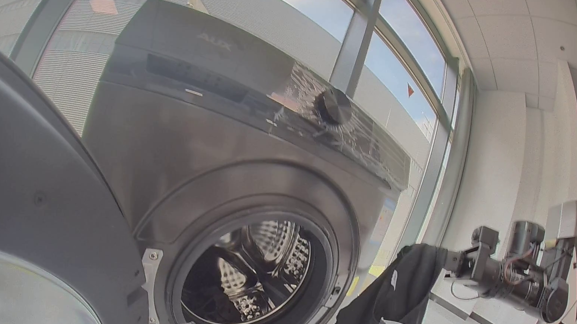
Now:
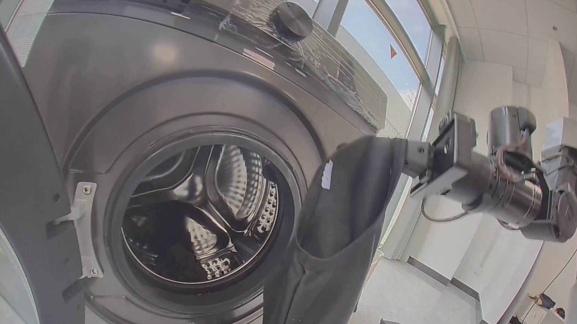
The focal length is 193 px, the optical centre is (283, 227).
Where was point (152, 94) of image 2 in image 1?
[216, 180]
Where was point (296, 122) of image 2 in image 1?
[333, 196]
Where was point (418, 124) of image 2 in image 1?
[437, 158]
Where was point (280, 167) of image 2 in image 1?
[317, 234]
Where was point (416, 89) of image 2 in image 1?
[433, 121]
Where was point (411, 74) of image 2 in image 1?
[428, 108]
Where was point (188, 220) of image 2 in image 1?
[219, 259]
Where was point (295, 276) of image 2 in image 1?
moved
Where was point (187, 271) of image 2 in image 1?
[223, 313]
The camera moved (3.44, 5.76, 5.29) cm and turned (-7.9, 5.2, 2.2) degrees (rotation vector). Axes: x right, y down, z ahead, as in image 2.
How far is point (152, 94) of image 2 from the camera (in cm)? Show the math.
Same point in image 1: (216, 180)
Lens distortion: too large to triangulate
Depth by eye ≈ 15.7 cm
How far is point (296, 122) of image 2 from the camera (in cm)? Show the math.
Same point in image 1: (333, 196)
Lens distortion: too large to triangulate
Depth by eye ≈ 26.9 cm
